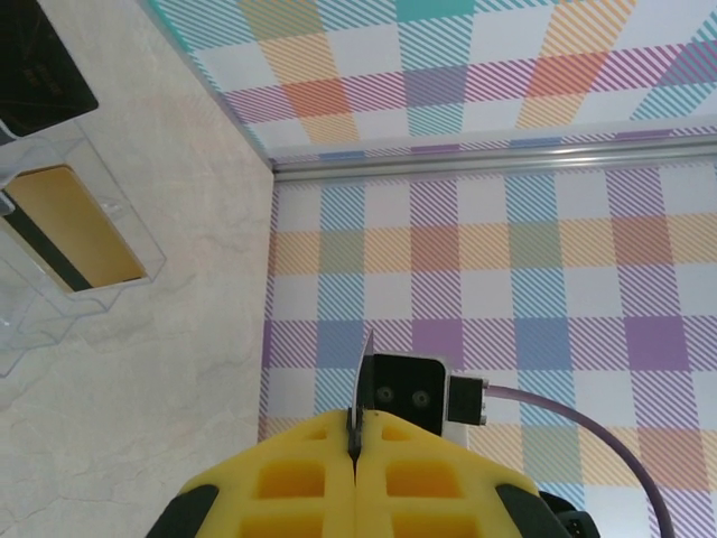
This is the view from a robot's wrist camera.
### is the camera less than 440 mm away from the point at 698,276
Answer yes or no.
No.

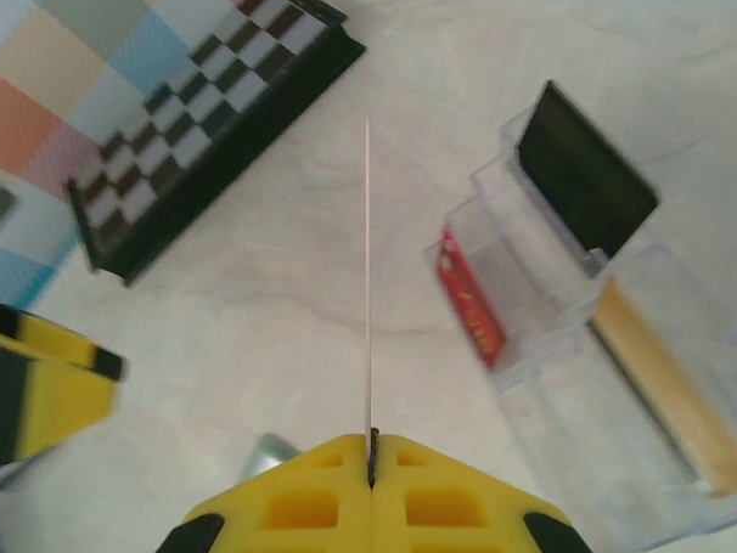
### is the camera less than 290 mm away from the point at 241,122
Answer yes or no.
No.

